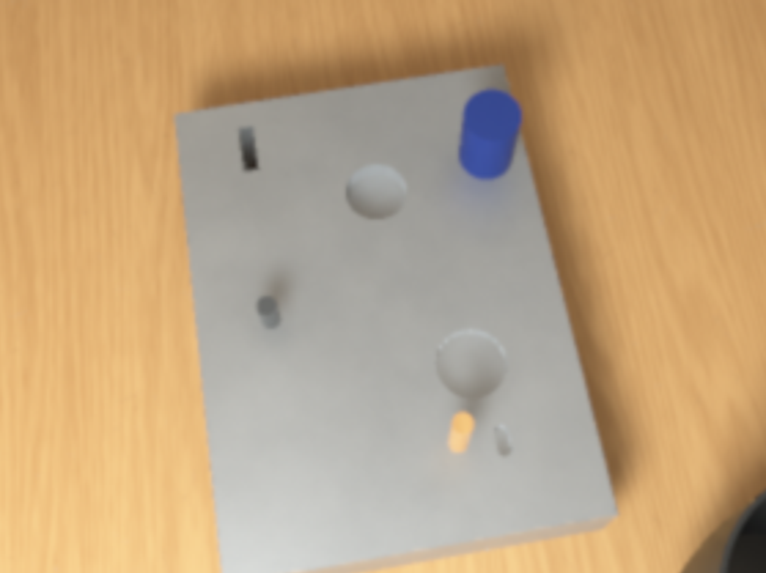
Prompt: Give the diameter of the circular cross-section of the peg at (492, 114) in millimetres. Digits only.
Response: 25

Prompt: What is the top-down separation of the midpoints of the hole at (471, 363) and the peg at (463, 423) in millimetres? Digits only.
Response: 33

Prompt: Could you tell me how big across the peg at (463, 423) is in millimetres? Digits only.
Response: 8

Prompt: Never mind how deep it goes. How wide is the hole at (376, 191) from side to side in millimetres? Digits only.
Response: 27

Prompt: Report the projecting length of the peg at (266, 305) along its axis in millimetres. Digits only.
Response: 18

